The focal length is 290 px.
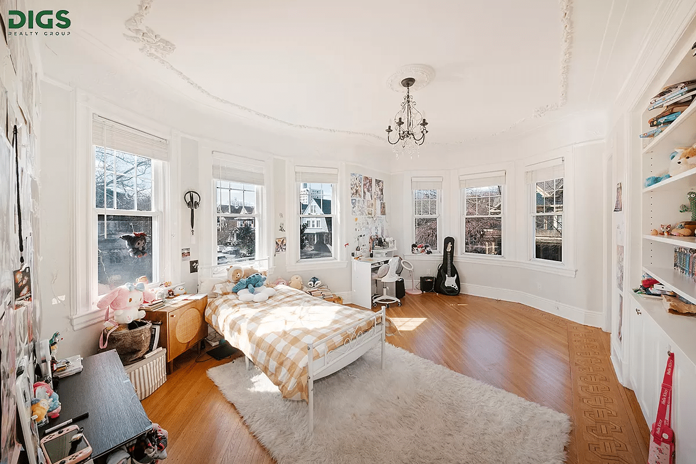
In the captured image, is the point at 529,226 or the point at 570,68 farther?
the point at 529,226

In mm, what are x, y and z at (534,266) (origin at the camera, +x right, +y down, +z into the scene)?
(2999, 556, 4598)

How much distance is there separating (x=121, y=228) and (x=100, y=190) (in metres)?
0.40

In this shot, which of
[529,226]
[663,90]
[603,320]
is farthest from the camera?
[529,226]

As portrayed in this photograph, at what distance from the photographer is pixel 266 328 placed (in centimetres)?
250

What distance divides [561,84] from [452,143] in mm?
2086

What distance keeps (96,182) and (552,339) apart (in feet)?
16.5

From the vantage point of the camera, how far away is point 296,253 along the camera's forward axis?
460 cm

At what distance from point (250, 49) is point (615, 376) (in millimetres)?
4218

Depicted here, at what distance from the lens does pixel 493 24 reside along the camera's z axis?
6.49 ft

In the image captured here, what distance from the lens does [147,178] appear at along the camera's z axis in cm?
300

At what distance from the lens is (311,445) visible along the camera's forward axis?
1829mm

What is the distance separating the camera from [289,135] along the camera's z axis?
4.35 metres

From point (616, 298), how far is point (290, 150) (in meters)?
4.35

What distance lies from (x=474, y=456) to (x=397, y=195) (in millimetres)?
4633

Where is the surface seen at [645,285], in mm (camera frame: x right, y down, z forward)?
(2252, 402, 2162)

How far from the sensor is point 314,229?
4805 mm

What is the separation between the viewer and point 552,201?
4383 millimetres

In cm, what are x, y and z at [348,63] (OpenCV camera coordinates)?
(0, -145, 245)

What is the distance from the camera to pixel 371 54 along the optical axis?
7.66 feet

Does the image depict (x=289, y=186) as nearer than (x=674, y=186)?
No

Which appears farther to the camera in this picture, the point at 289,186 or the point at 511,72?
the point at 289,186

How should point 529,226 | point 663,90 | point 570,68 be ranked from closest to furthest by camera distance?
point 663,90 → point 570,68 → point 529,226
